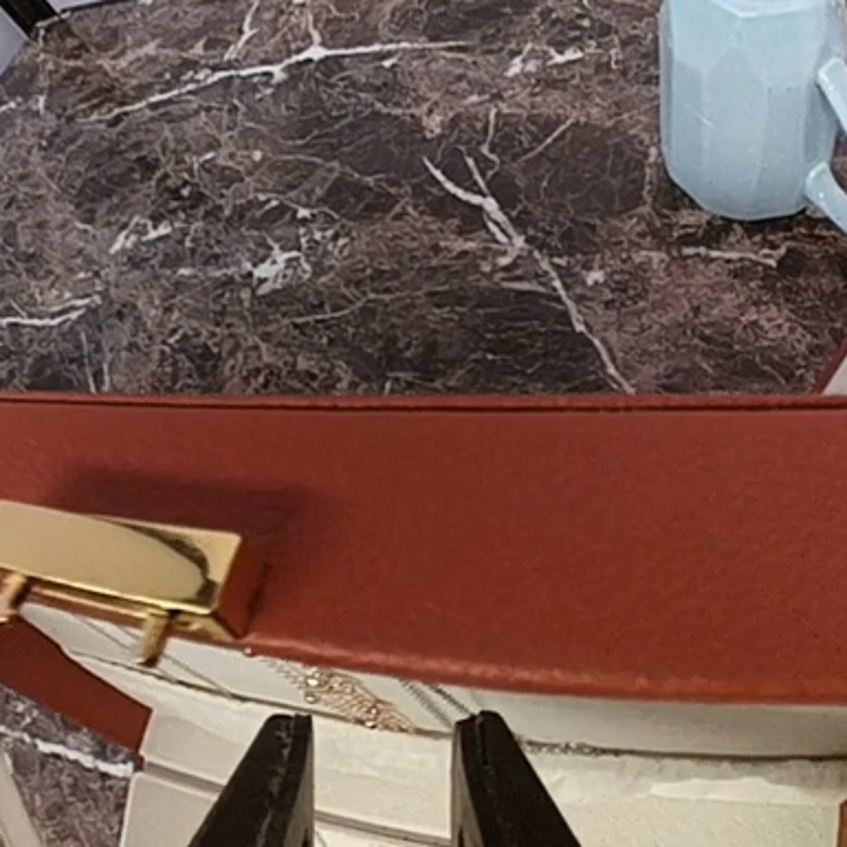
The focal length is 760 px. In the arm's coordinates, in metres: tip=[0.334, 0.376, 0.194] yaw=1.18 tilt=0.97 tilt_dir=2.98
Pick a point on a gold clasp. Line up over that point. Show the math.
Gold clasp: at (159, 575)
Going straight down, the gripper lands at: (545, 732)
Error right in the picture: about -0.006 m
Error up in the picture: about 0.015 m
Picture right, in the arm's axes = (cos(yaw), sin(yaw)) = (cos(1.18), sin(1.18)) = (0.381, 0.925)
Picture up, in the arm's axes = (-sin(yaw), cos(yaw)) = (-0.925, 0.381)
Move = error right * picture right + error up * picture up = -0.006 * (0.381, 0.925) + 0.015 * (-0.925, 0.381) = (-0.016, 0.000) m
Goal = tip + move = (0.334, 0.376) + (-0.016, 0.000) = (0.318, 0.376) m
Distance to move = sqrt((-0.016)^2 + 0.000^2) = 0.016 m
Lined up to begin with (within 0.02 m)? 0.016 < 0.02, so yes
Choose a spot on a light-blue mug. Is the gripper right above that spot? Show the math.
Light-blue mug: at (760, 91)
Going straight down, the gripper lands at: (545, 732)
Error right in the picture: about 0.112 m
Error up in the picture: about 0.199 m
Picture right, in the arm's axes = (cos(yaw), sin(yaw)) = (cos(1.18), sin(1.18)) = (0.381, 0.925)
Picture up, in the arm's axes = (-sin(yaw), cos(yaw)) = (-0.925, 0.381)
Move = error right * picture right + error up * picture up = 0.112 * (0.381, 0.925) + 0.199 * (-0.925, 0.381) = (-0.141, 0.179) m
Goal = tip + move = (0.334, 0.376) + (-0.141, 0.179) = (0.193, 0.555) m
Distance to move = sqrt((-0.141)^2 + 0.179^2) = 0.228 m
Lined up (within 0.02 m)? 0.228 >= 0.02, so no
